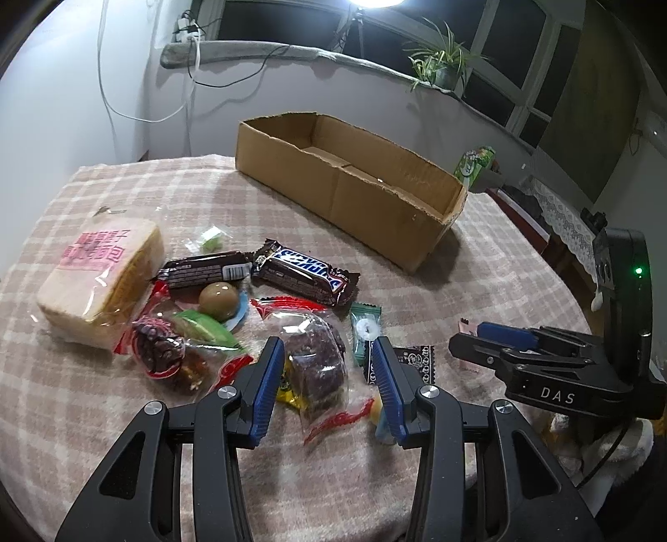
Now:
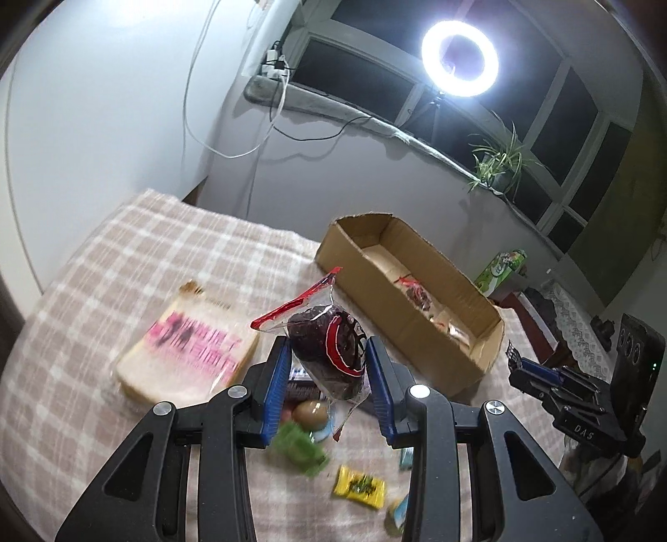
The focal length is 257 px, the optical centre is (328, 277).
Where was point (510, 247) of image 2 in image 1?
[474, 144]
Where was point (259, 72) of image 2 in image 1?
[174, 41]
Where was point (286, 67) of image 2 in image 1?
[197, 28]
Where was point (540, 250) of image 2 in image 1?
[509, 145]
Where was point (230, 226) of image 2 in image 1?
[152, 166]
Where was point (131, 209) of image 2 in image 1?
[66, 187]
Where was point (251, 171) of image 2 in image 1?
[187, 131]
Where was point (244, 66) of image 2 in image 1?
[155, 40]
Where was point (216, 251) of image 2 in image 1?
[137, 188]
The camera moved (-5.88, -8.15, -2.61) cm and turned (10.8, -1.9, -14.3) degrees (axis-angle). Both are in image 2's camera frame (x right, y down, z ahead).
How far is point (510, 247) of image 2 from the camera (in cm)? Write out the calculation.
In image 1: (474, 144)
Lens distortion: too large to triangulate
Depth by eye ≈ 88.7 cm
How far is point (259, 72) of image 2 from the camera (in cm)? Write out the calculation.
In image 1: (174, 41)
Lens distortion: too large to triangulate
Depth by eye ≈ 57.6 cm
